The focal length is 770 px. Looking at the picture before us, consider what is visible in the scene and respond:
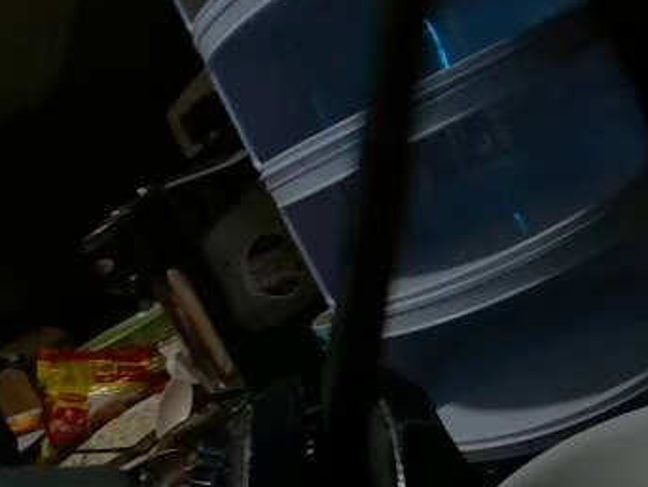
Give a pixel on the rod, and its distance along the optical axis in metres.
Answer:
(360, 275), 0.087 metres

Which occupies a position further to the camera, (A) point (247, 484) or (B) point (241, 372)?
(B) point (241, 372)

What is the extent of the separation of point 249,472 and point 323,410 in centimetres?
1.3

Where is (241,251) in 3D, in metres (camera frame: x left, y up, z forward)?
(0.075, -0.006, 0.691)

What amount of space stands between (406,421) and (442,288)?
0.385 m

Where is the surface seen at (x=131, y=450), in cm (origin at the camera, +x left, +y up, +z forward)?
(17.7, -18.9, 68.4)

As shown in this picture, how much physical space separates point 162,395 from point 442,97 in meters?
0.420

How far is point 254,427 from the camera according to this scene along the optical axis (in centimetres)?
8.2

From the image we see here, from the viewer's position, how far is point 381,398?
86 millimetres

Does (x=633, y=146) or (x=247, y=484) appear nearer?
(x=247, y=484)

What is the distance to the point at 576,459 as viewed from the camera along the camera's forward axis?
1.037 feet

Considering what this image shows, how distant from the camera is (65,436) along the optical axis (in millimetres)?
763

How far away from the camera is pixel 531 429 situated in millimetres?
448

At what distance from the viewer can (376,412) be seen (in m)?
0.084

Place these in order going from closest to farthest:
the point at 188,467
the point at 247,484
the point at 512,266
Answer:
the point at 247,484 → the point at 512,266 → the point at 188,467

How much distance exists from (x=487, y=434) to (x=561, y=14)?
0.250 meters

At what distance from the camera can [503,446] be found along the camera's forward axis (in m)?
0.449

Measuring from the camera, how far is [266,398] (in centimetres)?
8.7
